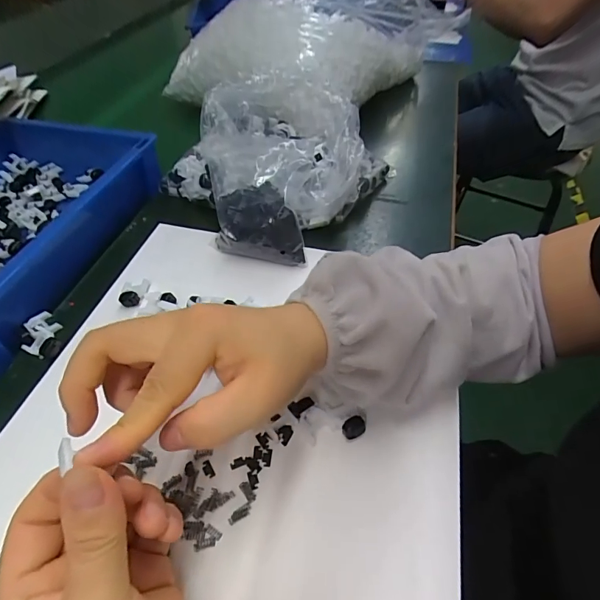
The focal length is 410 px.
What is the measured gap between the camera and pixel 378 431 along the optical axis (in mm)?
287

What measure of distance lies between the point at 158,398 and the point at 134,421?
14mm

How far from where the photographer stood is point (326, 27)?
53.3 cm

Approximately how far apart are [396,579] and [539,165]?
1035mm

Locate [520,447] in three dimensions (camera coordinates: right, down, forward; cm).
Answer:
(28.3, 18.9, 52.3)

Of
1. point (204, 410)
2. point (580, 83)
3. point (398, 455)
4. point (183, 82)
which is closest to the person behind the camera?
point (204, 410)

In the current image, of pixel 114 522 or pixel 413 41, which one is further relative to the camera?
pixel 413 41

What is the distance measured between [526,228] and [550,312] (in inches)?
49.25

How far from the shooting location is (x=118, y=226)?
456mm

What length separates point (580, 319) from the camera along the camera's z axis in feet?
0.880

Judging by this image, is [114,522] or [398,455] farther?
[398,455]

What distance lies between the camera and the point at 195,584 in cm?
22.6

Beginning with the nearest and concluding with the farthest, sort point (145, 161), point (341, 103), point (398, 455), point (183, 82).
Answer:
point (398, 455)
point (341, 103)
point (145, 161)
point (183, 82)

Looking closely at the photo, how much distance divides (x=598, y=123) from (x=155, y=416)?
1144 millimetres

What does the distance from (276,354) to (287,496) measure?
0.375 feet

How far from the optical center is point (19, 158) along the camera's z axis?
50.6 cm

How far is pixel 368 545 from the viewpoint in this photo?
244 millimetres

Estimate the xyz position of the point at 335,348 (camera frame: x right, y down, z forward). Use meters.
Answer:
(0.020, 0.028, 0.235)

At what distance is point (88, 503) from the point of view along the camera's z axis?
5.92 inches

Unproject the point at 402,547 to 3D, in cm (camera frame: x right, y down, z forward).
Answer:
(6.1, 14.7, 24.3)

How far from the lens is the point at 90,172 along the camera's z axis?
500 mm

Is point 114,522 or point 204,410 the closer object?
point 114,522

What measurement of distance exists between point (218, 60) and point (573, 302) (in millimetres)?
554
